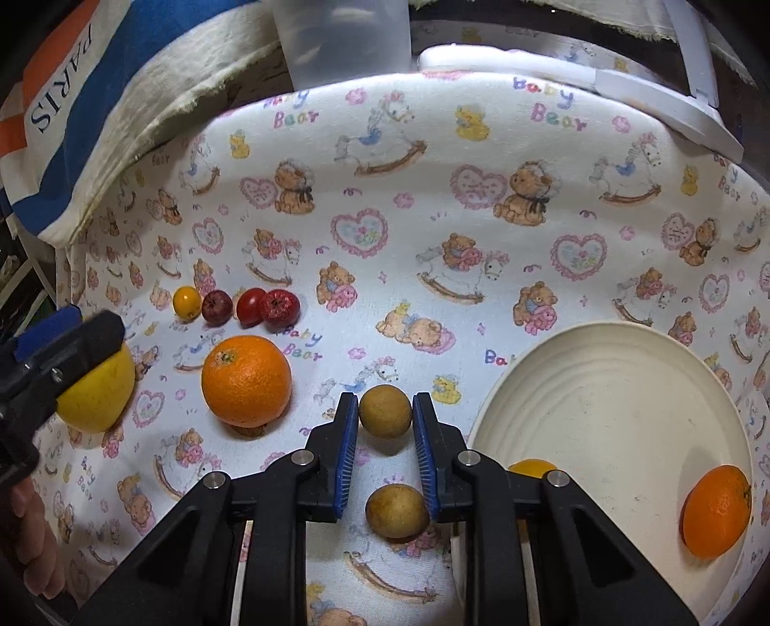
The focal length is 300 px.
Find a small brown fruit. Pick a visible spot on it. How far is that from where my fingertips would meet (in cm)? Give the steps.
Where the fingertips would meet: at (387, 406), depth ≈ 12.9 cm
Small brown fruit: at (385, 410), depth ≈ 12.0 cm
Forward = object depth - fingertip depth = 12.0 - 12.9 = -0.9 cm
Right of the fingertips ≈ -0.1 cm
Down from the fingertips ≈ -0.1 cm
Straight-line distance = √(forward² + right² + down²) = √((-0.9)² + (-0.1)² + (-0.1)²) = 0.9 cm
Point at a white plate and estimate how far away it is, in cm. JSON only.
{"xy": [601, 399], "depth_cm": 12.7}
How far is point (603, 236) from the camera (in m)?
0.13
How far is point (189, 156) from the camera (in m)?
0.15
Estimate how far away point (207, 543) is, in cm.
4.3
